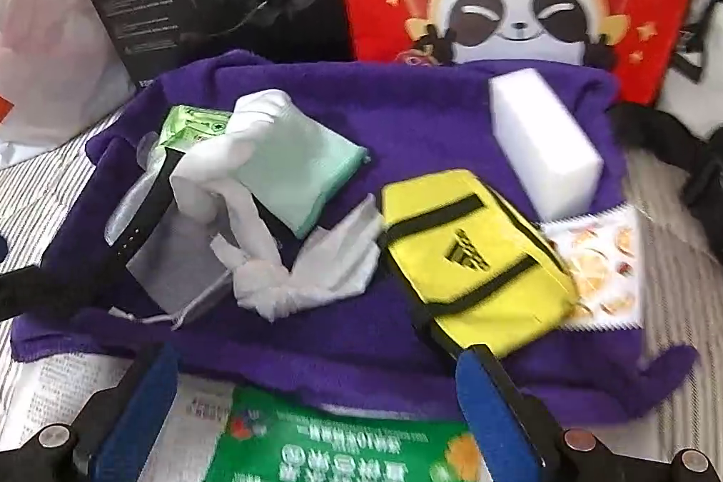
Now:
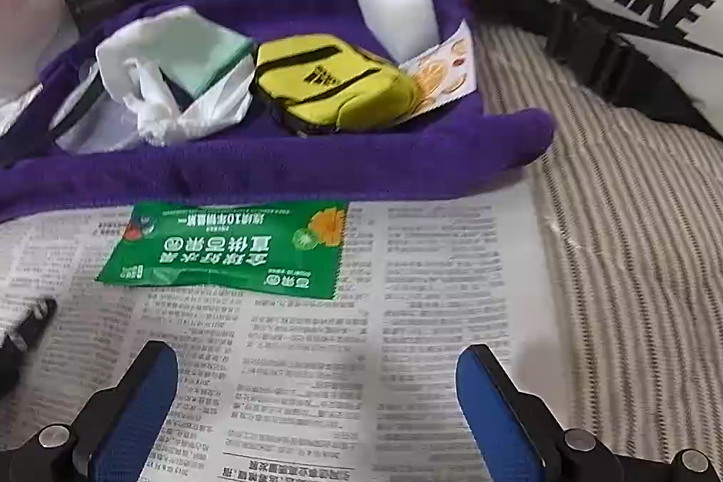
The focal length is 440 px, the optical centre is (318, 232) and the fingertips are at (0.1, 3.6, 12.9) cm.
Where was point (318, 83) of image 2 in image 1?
[463, 264]
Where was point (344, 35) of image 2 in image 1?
[479, 166]
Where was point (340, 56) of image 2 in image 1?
[485, 216]
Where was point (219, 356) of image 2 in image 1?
out of view
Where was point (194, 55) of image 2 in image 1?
[294, 174]
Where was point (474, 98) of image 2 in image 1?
[640, 334]
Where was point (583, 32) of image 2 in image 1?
out of view
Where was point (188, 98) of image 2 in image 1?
[291, 238]
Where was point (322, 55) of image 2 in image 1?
[462, 210]
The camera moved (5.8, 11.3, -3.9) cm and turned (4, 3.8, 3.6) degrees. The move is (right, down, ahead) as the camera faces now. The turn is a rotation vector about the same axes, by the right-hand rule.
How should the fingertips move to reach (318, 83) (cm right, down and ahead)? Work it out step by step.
Match in image 1: (463, 264)
Lens distortion: small
Corrected for the turn = (463, 264) rotated by (-4, -3.8, -3.6) degrees = (435, 286)
Shift in y = 286 - 83 = 203 px
Pixels from centre = 286 - 232 = 54 px
Depth = (focal length * move down - pixels from centre * move ahead) / shift = (440 * 11.3 - 54 * (-3.9)) / 203 = (4972 - (-210.6)) / 203 = 5182.6 / 203 = 25.5 cm
Right of the camera ~ 0.0 cm
Down from the camera ~ -9.0 cm
Offset = (right, down, depth) - fingertips = (0.0, -9.0, 25.5) - (0.1, 3.6, 12.9) = (-0.1, -12.6, 12.6) cm
Between the fingers? no
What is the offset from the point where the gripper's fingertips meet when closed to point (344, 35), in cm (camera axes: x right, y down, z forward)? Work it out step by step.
Match in image 1: (479, 166)
Lens distortion: large, but it has little effect on this depth
Corrected for the turn = (479, 166) rotated by (-4, -3.8, -3.6) degrees = (442, 189)
Shift in y = 189 - 35 = 154 px
Pixels from centre = 189 - 232 = -43 px
Depth = (focal length * move down - pixels from centre * move ahead) / shift = (440 * 11.3 - (-43) * (-3.9)) / 154 = (4972 - 167.7) / 154 = 4804.3 / 154 = 31.2 cm
Right of the camera ~ 2.0 cm
Down from the camera ~ -15.1 cm
Offset = (right, down, depth) - fingertips = (2.0, -15.1, 31.2) - (0.1, 3.6, 12.9) = (1.9, -18.7, 18.3) cm
Between the fingers? no
